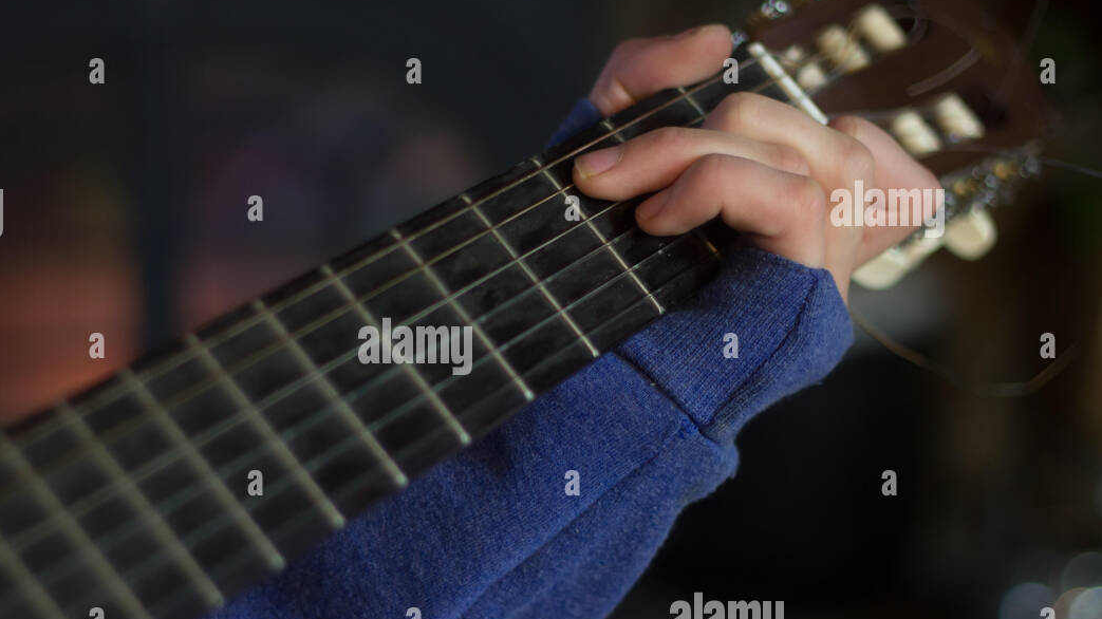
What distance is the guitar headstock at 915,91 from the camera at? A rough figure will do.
64 centimeters

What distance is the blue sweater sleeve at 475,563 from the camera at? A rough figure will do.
53 centimeters

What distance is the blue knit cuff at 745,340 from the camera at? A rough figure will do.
53 centimeters

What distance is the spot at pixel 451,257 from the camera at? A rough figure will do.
52 centimeters

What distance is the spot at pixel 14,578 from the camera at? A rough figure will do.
44 centimeters

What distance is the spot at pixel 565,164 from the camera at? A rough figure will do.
55 centimeters

